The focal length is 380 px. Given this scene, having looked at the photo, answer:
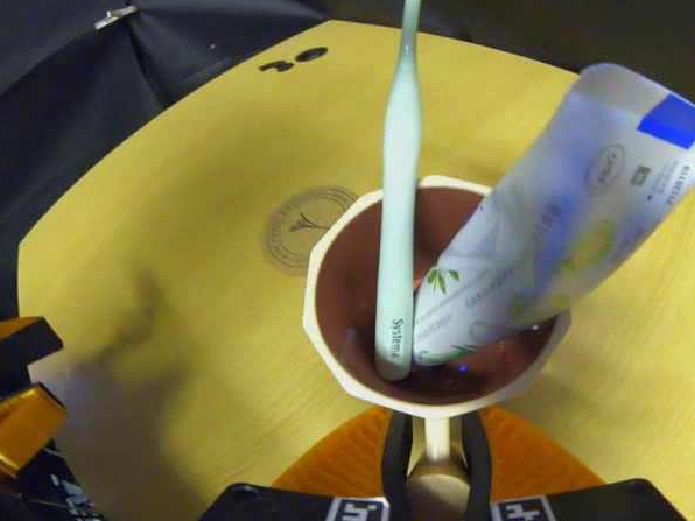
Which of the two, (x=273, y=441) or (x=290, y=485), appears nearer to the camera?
(x=290, y=485)

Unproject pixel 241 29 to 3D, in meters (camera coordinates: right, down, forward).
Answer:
(-0.280, -0.581, 0.692)

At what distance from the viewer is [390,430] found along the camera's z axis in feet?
0.371

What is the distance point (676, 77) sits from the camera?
0.212 metres

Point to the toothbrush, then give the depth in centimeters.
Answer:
(401, 153), 10.5 centimeters

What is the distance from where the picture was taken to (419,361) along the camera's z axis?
12.0cm

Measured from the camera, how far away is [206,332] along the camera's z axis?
278 millimetres

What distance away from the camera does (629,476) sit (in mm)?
126

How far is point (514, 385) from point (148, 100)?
112.6 cm

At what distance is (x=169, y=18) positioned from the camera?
0.675 meters

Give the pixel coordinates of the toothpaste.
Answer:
[576,199]

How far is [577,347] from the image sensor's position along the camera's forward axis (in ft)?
0.598

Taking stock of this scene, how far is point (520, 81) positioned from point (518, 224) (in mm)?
364

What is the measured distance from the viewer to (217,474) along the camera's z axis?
0.674 feet

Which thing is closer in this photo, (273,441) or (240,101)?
(273,441)

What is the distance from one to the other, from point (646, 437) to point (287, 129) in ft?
1.498

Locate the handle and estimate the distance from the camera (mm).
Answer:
[436, 491], 86 mm

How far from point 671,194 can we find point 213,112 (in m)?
0.593

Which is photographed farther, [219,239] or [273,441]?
[219,239]

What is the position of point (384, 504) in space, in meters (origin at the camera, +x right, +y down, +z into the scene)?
(0.004, 0.064, 0.069)
